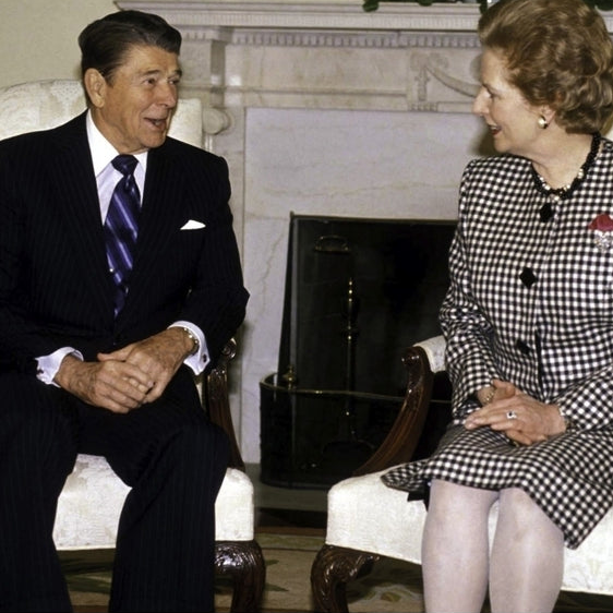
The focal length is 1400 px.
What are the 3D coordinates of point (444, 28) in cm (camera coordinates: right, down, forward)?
(43, -87, 435)

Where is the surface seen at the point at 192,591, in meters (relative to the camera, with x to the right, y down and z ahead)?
(-0.20, 0.51, 2.52)

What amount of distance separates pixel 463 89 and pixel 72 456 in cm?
236

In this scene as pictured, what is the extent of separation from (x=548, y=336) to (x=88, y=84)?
1043 millimetres

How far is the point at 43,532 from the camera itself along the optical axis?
8.11ft

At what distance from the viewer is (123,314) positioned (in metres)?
2.79

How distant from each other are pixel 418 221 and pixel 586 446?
235 cm

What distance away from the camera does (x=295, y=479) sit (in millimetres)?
4764

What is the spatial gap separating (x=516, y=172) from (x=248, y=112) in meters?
2.14

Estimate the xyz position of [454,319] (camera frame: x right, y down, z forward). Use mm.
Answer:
(289, 25, 2741)

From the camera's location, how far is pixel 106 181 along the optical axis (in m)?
2.86

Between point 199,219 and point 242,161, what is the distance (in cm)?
189

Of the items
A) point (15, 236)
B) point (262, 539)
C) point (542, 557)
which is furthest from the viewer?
point (262, 539)

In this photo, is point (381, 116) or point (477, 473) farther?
point (381, 116)

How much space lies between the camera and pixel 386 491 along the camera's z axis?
2.52 meters

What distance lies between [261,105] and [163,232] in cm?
193

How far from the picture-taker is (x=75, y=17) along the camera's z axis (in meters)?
4.81

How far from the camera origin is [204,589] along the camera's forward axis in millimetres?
2530

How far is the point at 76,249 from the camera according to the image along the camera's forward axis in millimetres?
2773

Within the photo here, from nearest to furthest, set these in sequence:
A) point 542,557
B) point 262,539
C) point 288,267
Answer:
point 542,557 < point 262,539 < point 288,267

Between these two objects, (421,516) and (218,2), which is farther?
(218,2)

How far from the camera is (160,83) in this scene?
109 inches
